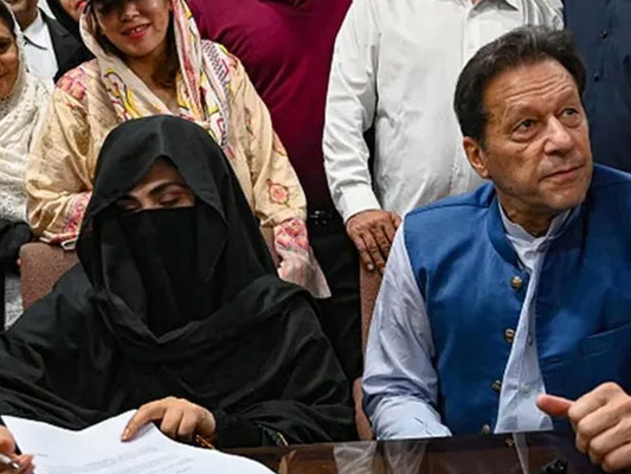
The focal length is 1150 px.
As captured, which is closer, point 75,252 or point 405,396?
point 405,396

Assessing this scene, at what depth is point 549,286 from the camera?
1.94m

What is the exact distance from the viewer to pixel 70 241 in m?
2.70

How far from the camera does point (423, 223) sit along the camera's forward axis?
2.10m

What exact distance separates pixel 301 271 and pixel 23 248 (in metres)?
0.65

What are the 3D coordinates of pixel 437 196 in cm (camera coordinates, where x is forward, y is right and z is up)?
(279, 30, 10)

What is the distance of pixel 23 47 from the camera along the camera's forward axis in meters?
3.21

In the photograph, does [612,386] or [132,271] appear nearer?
[612,386]

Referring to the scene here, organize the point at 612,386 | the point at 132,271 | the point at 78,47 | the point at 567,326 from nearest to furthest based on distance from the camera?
the point at 612,386 → the point at 567,326 → the point at 132,271 → the point at 78,47

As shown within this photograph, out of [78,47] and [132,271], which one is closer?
[132,271]

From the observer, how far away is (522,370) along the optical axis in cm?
195

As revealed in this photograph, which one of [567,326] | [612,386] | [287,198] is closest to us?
[612,386]

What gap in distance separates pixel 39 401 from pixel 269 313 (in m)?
0.47

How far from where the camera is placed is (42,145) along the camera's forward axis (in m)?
2.86

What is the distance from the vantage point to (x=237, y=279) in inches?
91.5

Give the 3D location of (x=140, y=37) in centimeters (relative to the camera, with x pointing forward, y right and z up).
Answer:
(282, -43, 49)

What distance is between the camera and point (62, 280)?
243 centimetres

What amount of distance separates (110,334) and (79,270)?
20 centimetres

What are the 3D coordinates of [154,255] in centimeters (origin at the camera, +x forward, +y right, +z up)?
(228, -32, -4)

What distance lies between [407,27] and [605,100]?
1.74 feet

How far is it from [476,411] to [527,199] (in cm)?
38

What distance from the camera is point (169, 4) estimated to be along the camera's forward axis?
2871mm

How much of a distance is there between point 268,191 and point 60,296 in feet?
2.17
